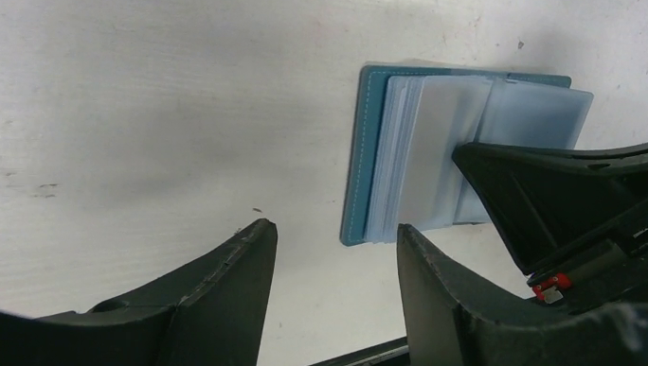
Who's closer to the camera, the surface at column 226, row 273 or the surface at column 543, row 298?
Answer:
the surface at column 226, row 273
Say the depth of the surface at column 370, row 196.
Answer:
9.0 in
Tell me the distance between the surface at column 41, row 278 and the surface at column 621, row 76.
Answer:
15.6 in
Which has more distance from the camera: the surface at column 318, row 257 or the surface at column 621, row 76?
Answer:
the surface at column 621, row 76
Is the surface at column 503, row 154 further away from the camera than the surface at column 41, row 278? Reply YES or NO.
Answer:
YES
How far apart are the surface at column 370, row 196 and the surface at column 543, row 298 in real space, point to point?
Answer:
4.0 in
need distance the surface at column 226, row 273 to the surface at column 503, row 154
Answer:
6.9 in
